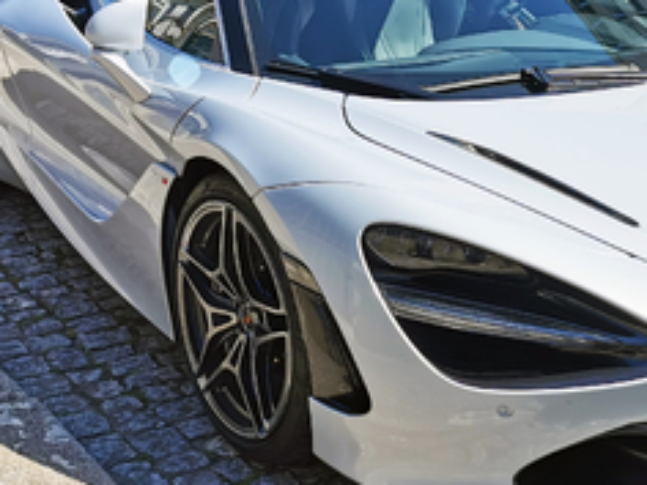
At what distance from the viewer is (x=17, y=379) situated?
4.12m

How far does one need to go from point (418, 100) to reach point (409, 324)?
0.75 metres

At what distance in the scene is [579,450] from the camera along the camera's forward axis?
9.11ft

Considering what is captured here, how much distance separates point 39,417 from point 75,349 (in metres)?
0.68

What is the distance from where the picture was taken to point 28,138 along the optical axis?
187 inches

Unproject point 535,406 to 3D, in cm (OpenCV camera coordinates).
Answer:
(40, 31, 268)

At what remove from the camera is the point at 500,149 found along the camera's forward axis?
3064mm

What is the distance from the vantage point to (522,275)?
8.87ft

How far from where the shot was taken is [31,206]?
5.72 m

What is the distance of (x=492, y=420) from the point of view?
8.97ft

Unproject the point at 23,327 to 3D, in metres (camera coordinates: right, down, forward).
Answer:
(-0.90, 0.26, 4.50)

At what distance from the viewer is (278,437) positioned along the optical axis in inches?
129

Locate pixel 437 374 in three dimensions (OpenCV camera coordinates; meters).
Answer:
(0.22, 0.26, 2.77)

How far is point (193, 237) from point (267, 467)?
0.58 m

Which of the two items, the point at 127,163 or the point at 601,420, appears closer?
the point at 601,420

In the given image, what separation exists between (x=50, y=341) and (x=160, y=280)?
74 centimetres

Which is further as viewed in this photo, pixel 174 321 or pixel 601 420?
pixel 174 321

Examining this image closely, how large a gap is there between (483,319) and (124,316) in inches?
79.8

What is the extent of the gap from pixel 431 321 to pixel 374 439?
1.01 feet

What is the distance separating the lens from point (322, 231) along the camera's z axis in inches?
116
